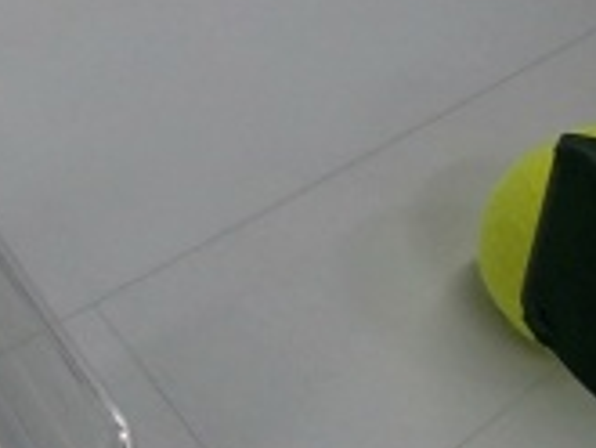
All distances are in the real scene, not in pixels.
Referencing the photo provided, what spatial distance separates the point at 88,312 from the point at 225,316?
4.1 centimetres

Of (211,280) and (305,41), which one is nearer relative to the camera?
(211,280)

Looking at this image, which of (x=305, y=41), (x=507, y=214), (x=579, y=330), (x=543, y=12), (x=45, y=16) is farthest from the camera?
(x=543, y=12)

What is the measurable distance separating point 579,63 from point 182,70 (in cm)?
16.7

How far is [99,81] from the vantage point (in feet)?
0.93

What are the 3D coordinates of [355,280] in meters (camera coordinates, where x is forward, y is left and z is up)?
(0.255, -0.017, -0.018)

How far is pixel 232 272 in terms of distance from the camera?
9.62 inches

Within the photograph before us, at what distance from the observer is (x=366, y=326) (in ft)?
0.81

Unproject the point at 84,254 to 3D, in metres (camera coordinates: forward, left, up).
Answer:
(0.235, 0.066, -0.009)

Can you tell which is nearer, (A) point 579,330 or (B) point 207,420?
(A) point 579,330

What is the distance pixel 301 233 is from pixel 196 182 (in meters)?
0.04

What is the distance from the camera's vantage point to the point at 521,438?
0.769 feet

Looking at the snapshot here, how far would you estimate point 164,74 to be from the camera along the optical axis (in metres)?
0.29

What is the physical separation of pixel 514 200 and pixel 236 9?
0.498ft

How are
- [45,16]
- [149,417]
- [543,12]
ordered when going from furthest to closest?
[543,12]
[45,16]
[149,417]

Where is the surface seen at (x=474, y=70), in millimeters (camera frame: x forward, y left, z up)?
(336, -68, 61)

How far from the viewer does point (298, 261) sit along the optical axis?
0.25m

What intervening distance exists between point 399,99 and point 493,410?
127 millimetres

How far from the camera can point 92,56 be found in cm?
29.1

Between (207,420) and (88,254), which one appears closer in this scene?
(207,420)

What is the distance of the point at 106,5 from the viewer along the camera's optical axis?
312 mm

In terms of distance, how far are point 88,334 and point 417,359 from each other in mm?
97

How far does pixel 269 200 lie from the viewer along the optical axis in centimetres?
26.7
